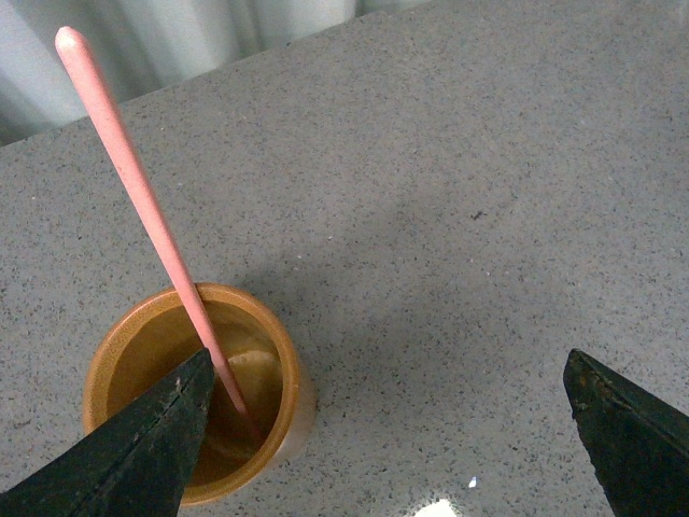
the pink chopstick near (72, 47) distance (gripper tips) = 114 millimeters
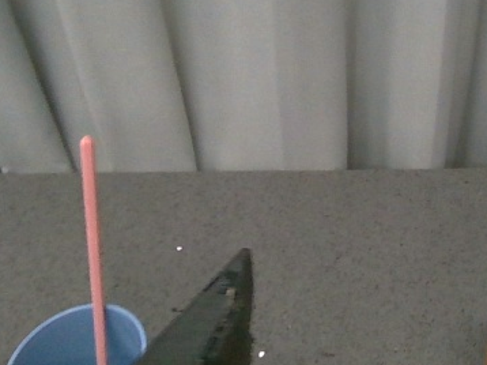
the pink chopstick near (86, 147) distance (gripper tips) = 234 millimeters
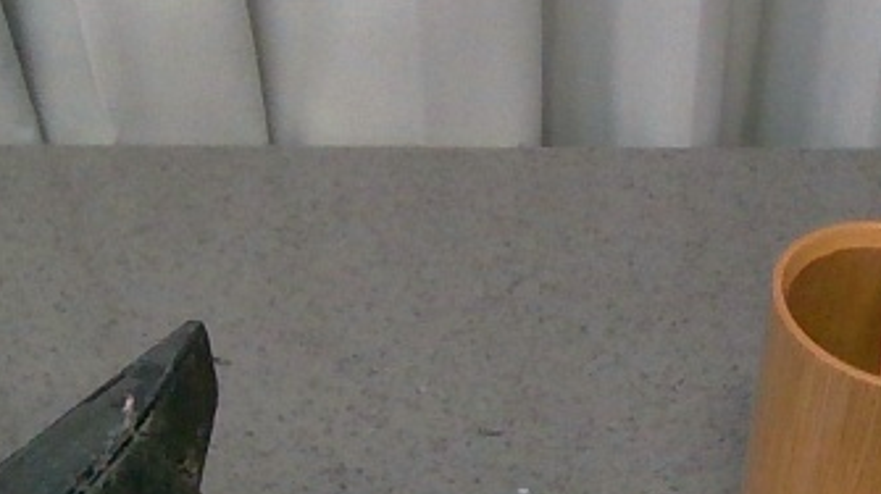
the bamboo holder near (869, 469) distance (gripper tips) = 258 millimeters
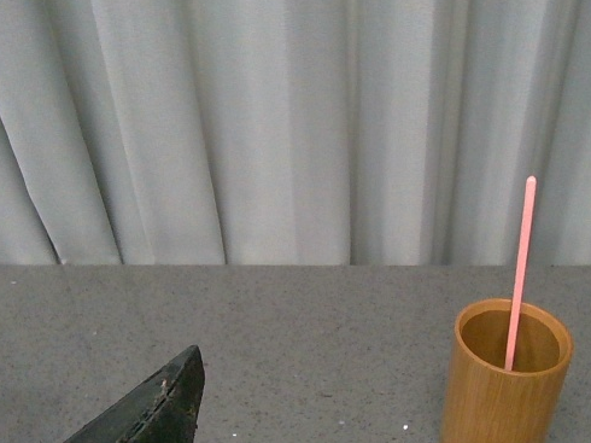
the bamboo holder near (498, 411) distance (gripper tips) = 258 millimeters
